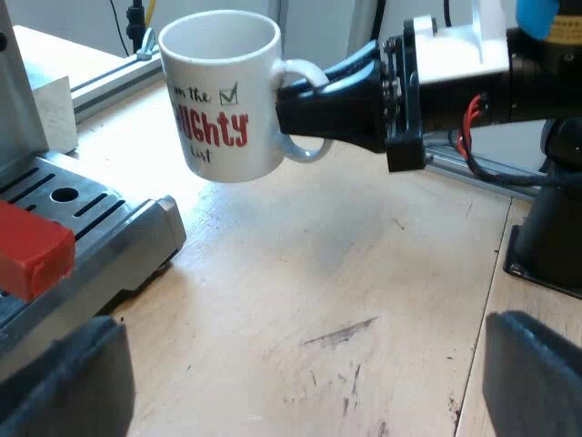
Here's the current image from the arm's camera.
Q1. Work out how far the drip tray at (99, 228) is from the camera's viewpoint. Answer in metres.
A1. That's 0.386 m.

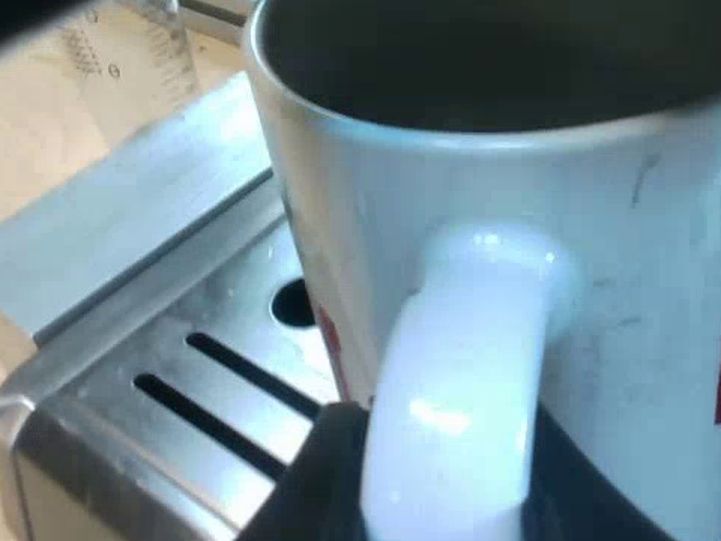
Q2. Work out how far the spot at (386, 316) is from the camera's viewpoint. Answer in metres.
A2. That's 0.124 m.

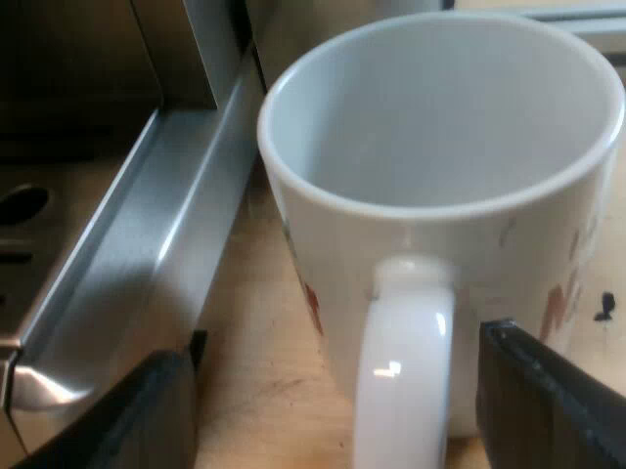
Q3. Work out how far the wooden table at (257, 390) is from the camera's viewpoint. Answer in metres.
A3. That's 0.200 m.

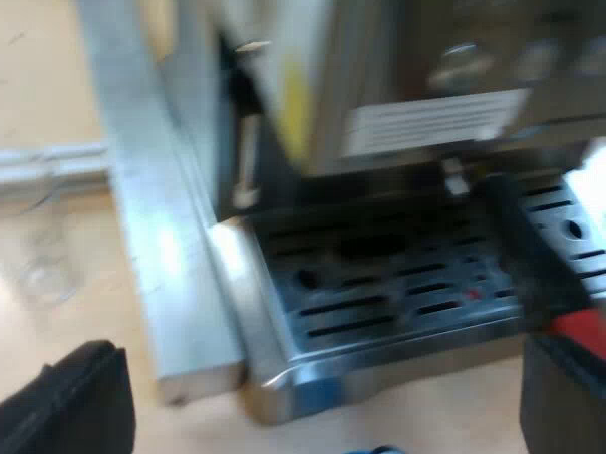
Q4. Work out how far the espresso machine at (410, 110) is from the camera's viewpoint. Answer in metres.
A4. That's 0.212 m.

